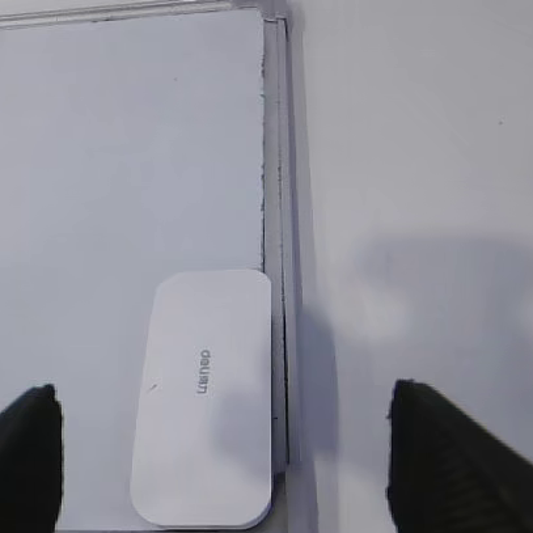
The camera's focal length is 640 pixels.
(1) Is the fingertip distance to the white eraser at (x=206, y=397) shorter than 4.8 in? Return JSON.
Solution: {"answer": false}
